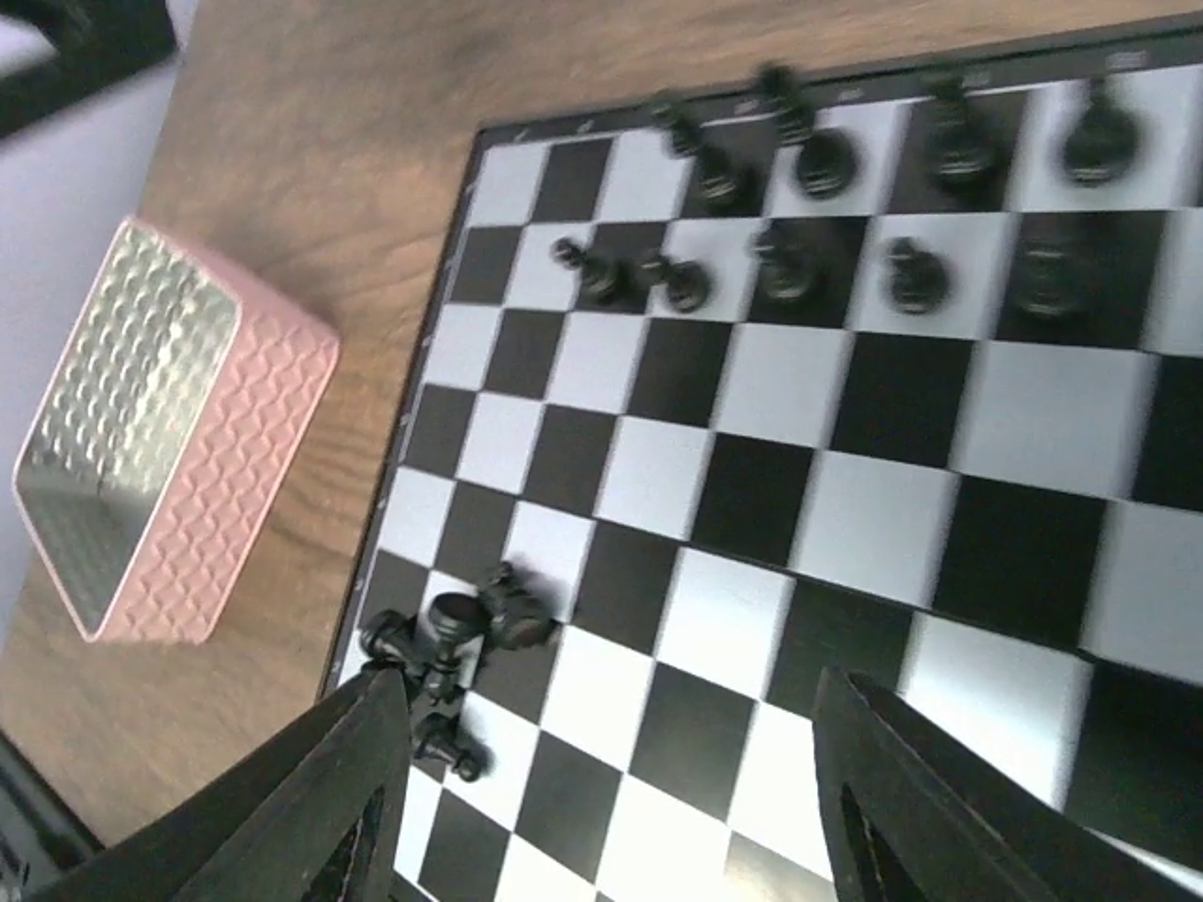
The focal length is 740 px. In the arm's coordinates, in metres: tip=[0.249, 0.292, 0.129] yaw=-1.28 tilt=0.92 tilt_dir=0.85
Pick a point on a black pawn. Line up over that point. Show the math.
Black pawn: pixel (687, 282)
Going straight down, the gripper lands at: (847, 698)
Error right in the picture ≈ -0.031 m
Error up in the picture ≈ 0.113 m
Picture right, in the arm's axes = (cos(yaw), sin(yaw)) = (cos(-1.28), sin(-1.28)) = (0.287, -0.958)
Picture up, in the arm's axes = (-sin(yaw), cos(yaw)) = (0.958, 0.287)
Move = error right × picture right + error up × picture up = -0.031 × (0.287, -0.958) + 0.113 × (0.958, 0.287) = (0.099, 0.062) m
New position = tip + move = (0.249, 0.292) + (0.099, 0.062) = (0.348, 0.354) m
Distance to move = √(0.099² + 0.062²) = 0.117 m
Lined up already (within 0.02 m)? 0.117 ≥ 0.02, so no
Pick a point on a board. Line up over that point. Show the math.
Board: pixel (754, 493)
Going straight down, the gripper lands at: (847, 698)
Error right in the picture ≈ -0.019 m
Error up in the picture ≈ 0.051 m
Picture right, in the arm's axes = (cos(yaw), sin(yaw)) = (cos(-1.28), sin(-1.28)) = (0.287, -0.958)
Picture up, in the arm's axes = (-sin(yaw), cos(yaw)) = (0.958, 0.287)
Move = error right × picture right + error up × picture up = -0.019 × (0.287, -0.958) + 0.051 × (0.958, 0.287) = (0.043, 0.033) m
New position = tip + move = (0.249, 0.292) + (0.043, 0.033) = (0.292, 0.325) m
Distance to move = √(0.043² + 0.033²) = 0.054 m
Lined up already (within 0.02 m)? 0.054 ≥ 0.02, so no
